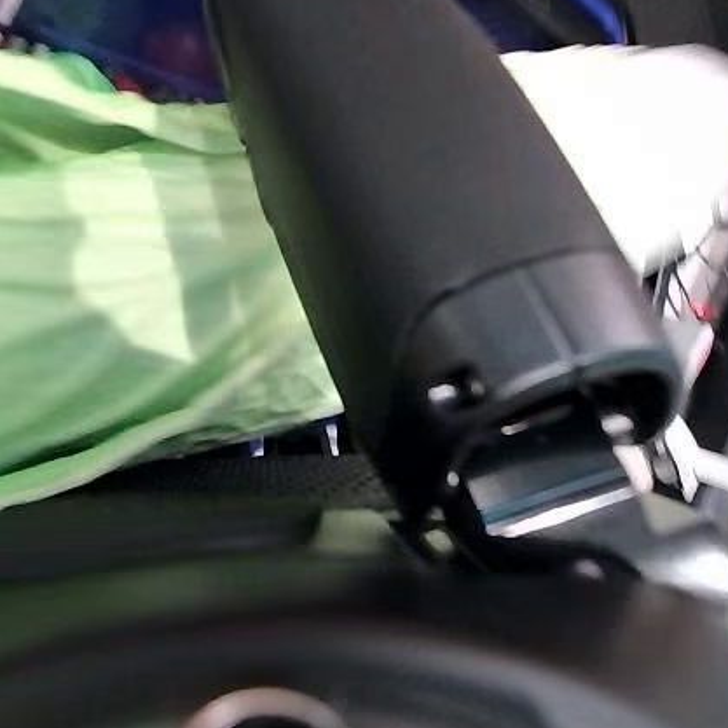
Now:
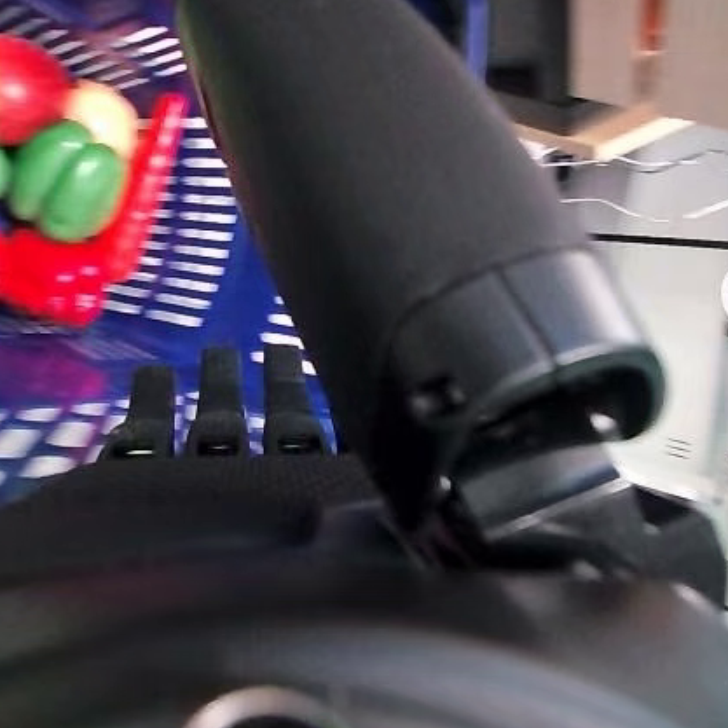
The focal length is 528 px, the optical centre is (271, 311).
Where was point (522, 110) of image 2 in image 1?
hidden
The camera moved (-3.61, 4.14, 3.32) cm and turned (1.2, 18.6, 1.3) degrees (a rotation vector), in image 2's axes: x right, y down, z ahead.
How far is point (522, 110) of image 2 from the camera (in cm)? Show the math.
Match in image 1: hidden, so can't triangulate
Estimated depth ≈ 44.6 cm
